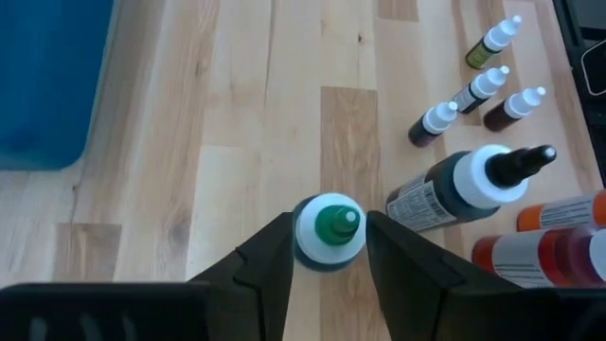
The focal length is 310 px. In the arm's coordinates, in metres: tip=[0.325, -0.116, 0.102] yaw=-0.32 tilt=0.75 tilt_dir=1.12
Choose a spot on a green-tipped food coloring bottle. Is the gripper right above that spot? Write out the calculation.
Green-tipped food coloring bottle: pixel (328, 231)
Going straight down, the gripper lands at: (333, 226)
Offset right in the image ~ -0.002 m
Offset up in the image ~ -0.001 m
Image right, in the arm's axes = (cos(yaw), sin(yaw)) = (cos(-0.32), sin(-0.32)) = (0.949, -0.315)
Image up, in the arm's axes = (-sin(yaw), cos(yaw)) = (0.315, 0.949)
Move = offset right * image right + offset up * image up = -0.002 * (0.949, -0.315) + (-0.001) * (0.315, 0.949) = (-0.002, 0.000) m
New position = tip + move = (0.325, -0.116) + (-0.002, 0.000) = (0.323, -0.116) m
Length of the move = sqrt((-0.002)**2 + 0.000**2) = 0.002 m
Lined up (within 0.02 m)? 0.002 < 0.02, so yes
